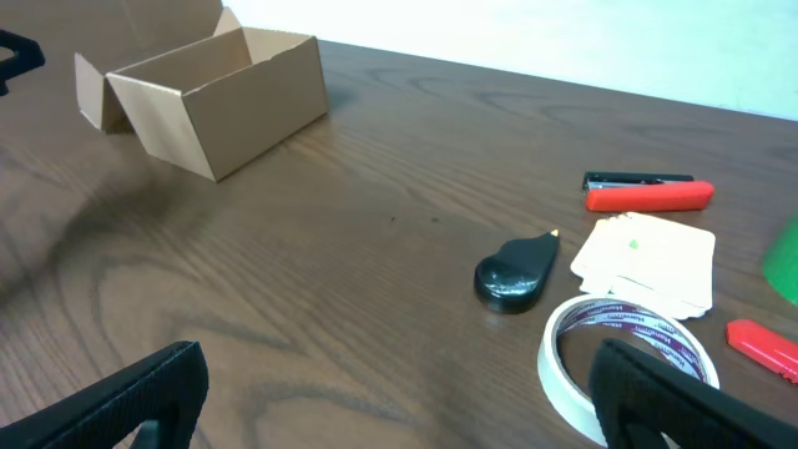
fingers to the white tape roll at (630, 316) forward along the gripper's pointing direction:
14 centimeters
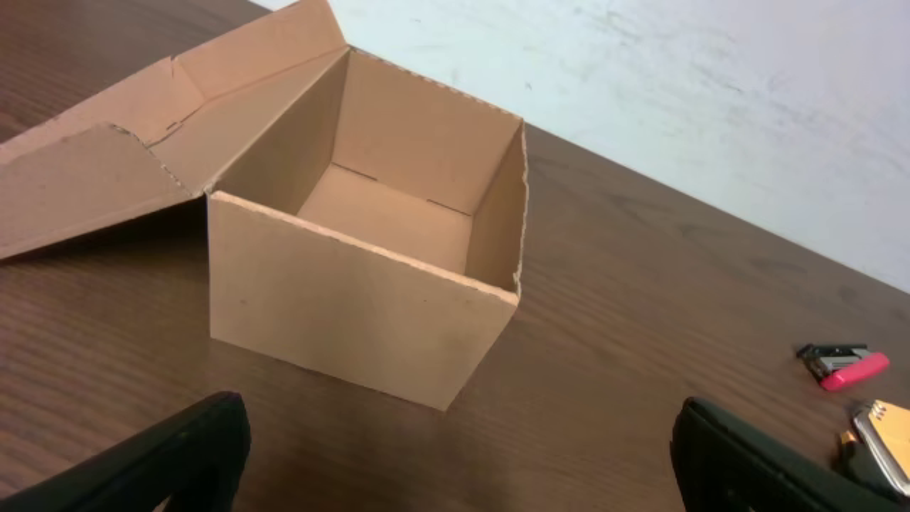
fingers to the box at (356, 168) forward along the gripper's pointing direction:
30 centimeters
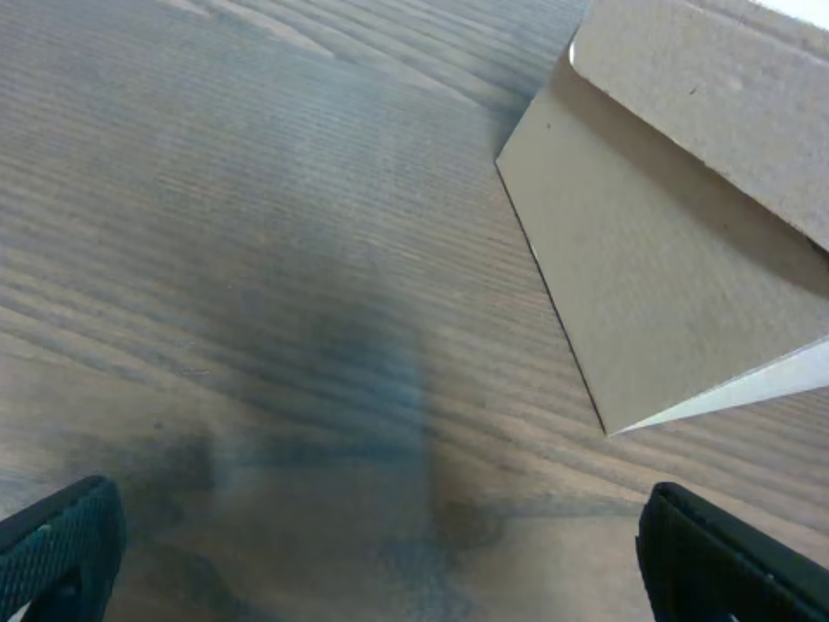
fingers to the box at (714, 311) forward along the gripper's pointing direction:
7 centimeters
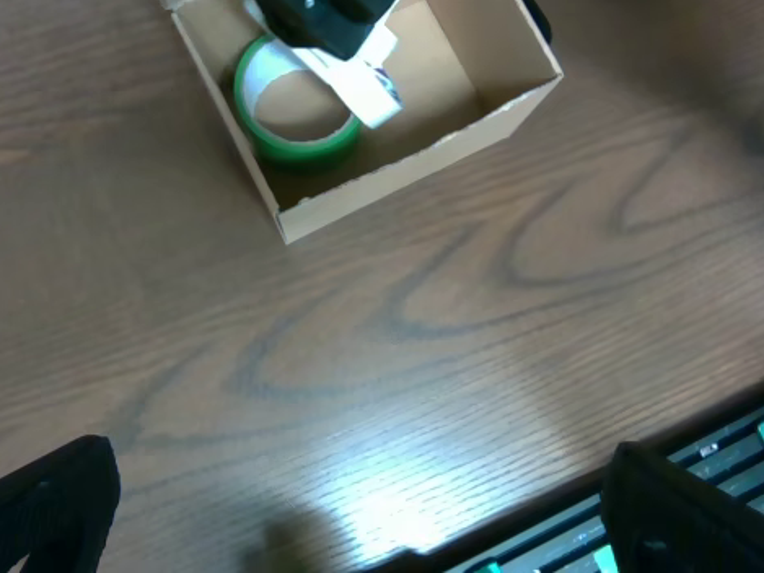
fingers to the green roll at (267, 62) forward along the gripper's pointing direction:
33 centimeters
